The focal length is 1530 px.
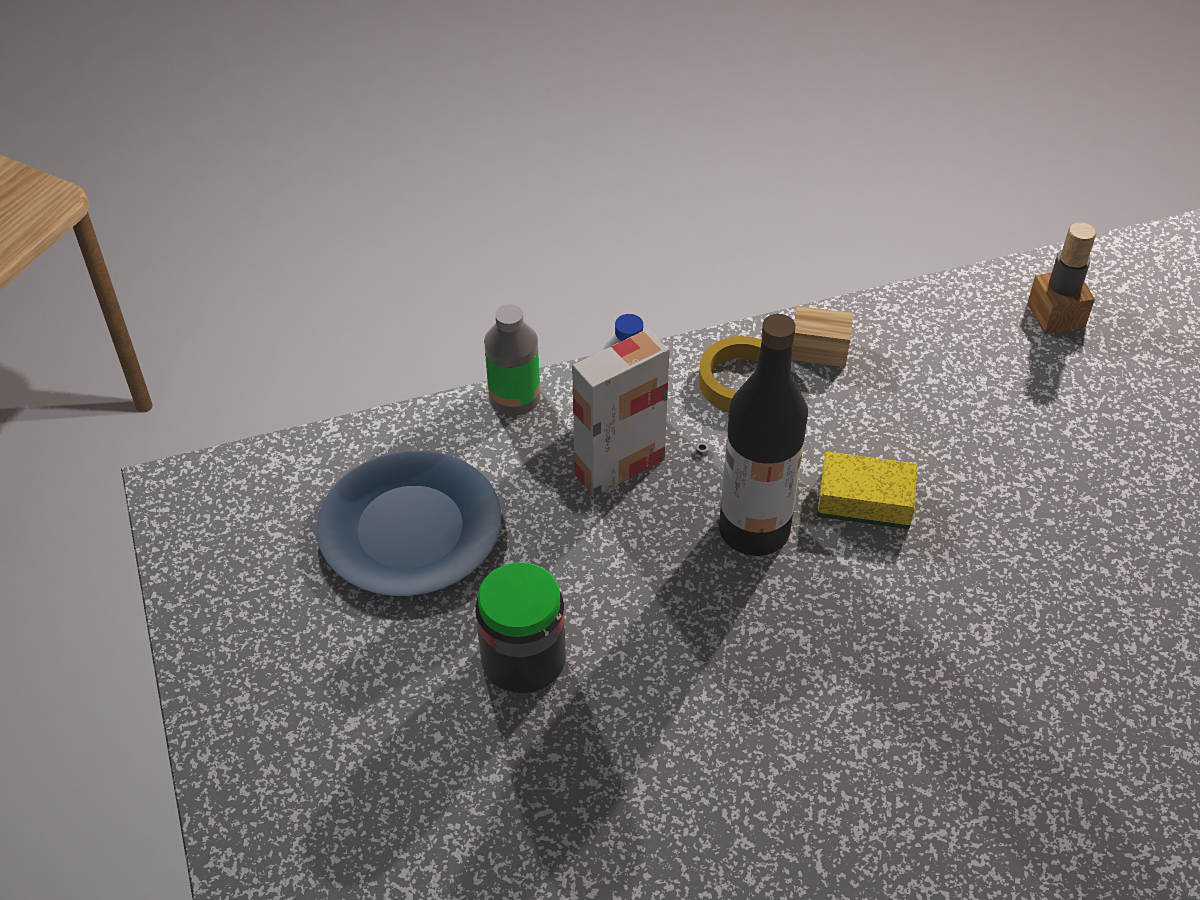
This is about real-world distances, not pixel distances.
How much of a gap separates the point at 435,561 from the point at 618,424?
9.35 inches

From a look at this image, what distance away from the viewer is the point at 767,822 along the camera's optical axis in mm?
1399

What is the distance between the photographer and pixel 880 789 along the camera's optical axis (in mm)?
1420

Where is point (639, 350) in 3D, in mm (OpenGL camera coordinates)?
(40, 101, -1548)

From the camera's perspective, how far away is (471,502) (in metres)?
1.631

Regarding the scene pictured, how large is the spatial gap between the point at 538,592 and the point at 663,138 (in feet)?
5.965

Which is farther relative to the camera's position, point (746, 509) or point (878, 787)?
point (746, 509)

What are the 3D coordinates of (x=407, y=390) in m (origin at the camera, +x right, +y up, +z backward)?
(-0.331, 0.102, -2.625)

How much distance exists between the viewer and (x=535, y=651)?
1432mm

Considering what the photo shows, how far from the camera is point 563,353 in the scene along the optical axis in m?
2.682

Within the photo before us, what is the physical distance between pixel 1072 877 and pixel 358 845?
2.106 feet

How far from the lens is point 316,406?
260.2cm

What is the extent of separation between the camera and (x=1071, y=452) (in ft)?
5.534

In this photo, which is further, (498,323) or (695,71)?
(695,71)

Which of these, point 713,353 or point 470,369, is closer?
point 713,353

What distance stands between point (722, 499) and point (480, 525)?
0.840ft

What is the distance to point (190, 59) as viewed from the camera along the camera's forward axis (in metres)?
3.250
